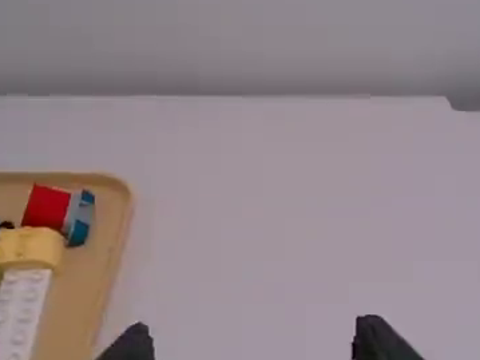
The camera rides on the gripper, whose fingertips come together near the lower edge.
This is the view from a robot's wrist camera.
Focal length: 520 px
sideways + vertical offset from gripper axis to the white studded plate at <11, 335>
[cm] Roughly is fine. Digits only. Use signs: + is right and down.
(-15, 17)
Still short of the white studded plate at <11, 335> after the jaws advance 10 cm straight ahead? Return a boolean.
true
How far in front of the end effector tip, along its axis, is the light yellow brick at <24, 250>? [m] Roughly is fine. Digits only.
0.23
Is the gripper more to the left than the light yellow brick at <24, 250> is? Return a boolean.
false
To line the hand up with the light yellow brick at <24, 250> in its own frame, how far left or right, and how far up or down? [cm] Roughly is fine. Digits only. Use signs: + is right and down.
(-16, 15)
